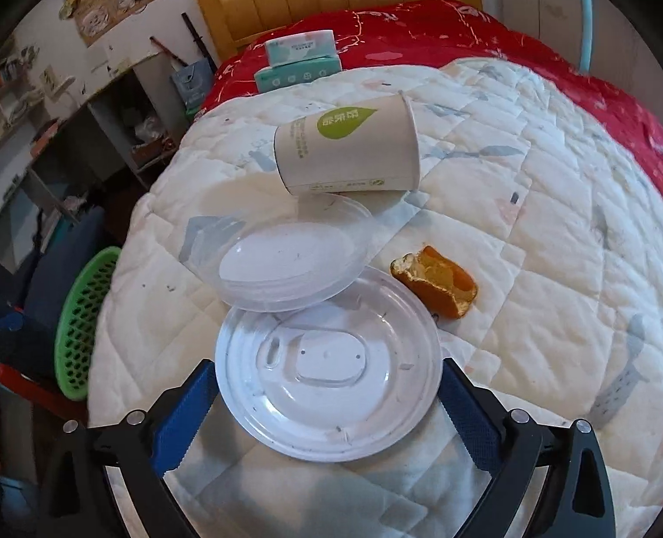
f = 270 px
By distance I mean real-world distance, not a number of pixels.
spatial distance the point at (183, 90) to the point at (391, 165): 172 centimetres
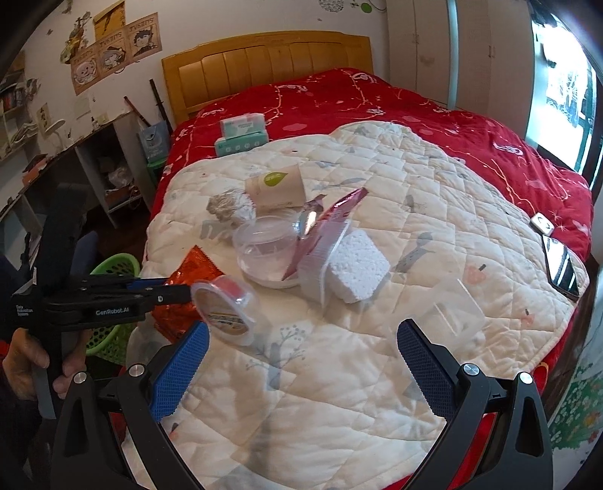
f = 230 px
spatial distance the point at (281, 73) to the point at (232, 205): 178 centimetres
